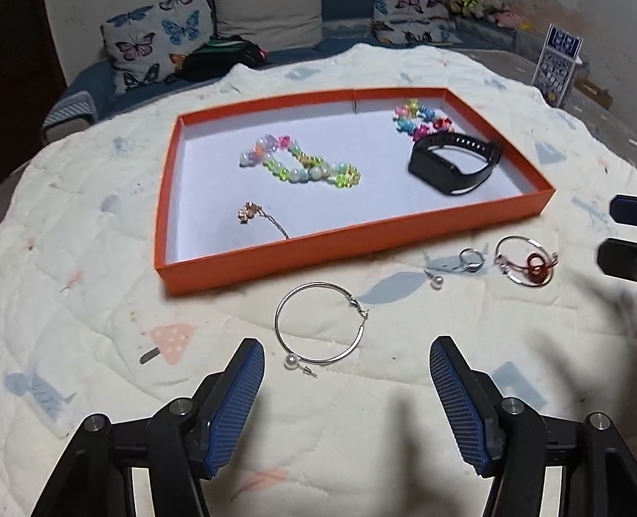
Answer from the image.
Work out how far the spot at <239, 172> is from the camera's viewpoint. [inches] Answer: 10.1 in
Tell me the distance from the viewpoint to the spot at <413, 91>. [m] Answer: 0.312 m
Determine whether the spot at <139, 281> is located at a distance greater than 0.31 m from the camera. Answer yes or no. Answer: no
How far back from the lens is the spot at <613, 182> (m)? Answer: 0.253 m
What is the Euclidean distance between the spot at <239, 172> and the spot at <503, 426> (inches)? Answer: 9.9 in
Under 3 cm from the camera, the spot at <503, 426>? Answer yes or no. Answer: no
